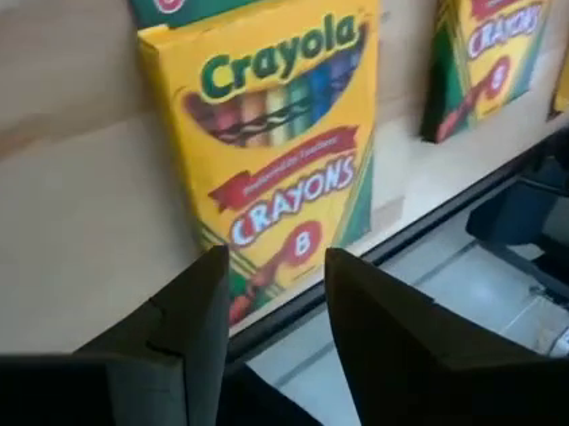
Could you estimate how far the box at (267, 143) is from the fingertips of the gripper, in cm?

Approximately 3.3 cm.

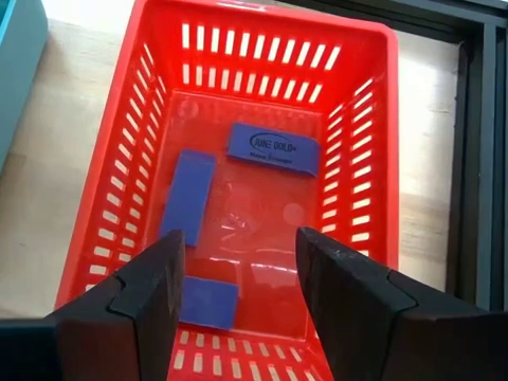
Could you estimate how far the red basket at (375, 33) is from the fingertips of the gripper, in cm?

Approximately 11.5 cm.

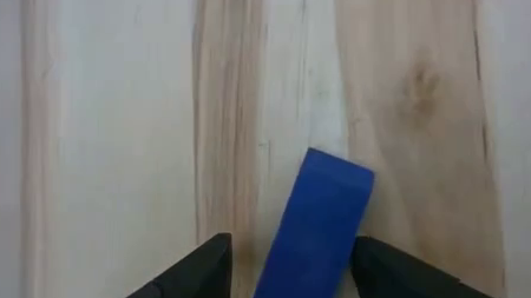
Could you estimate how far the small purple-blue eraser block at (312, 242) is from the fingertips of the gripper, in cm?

Approximately 2.1 cm.

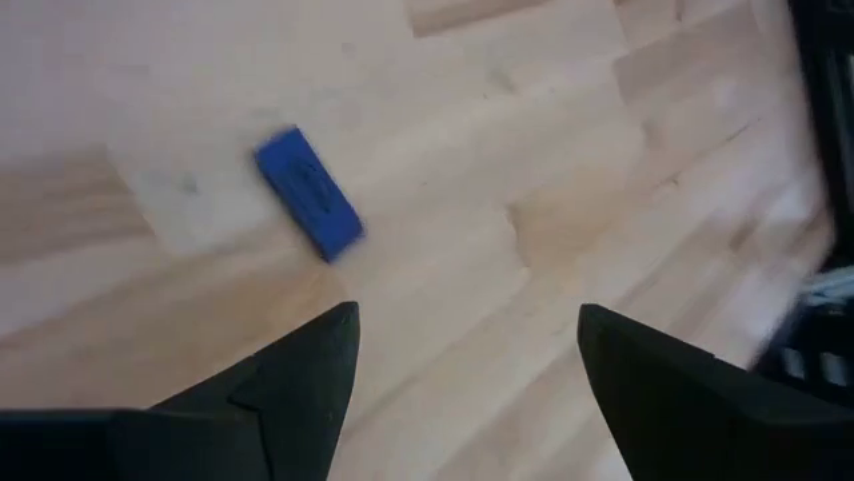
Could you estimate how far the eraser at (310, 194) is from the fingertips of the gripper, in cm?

Approximately 8.3 cm.

